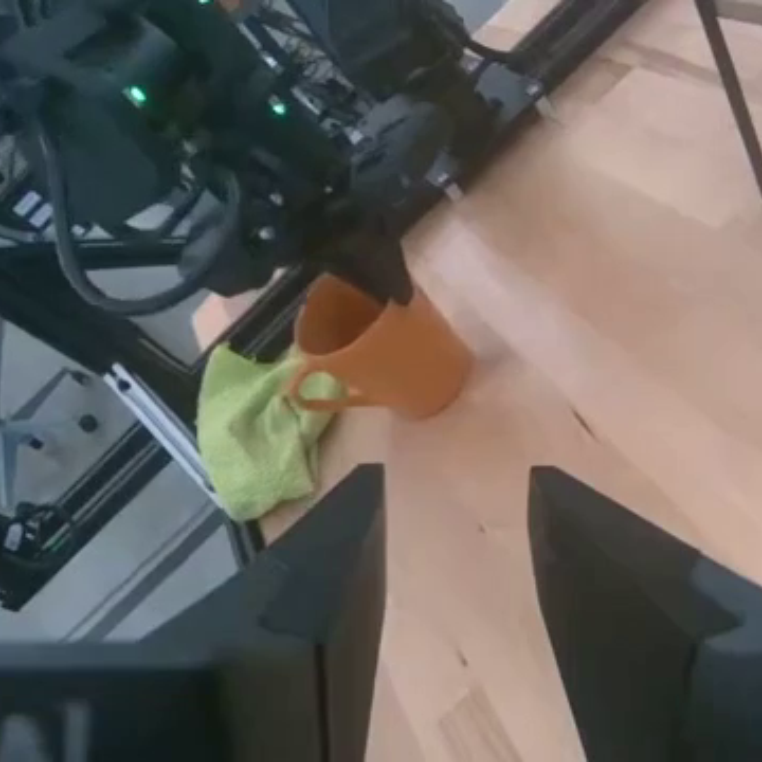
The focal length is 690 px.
Along the camera's viewing axis, the mug is 44.4 cm out.
To bring the tool in line with the mug, nudge it left.
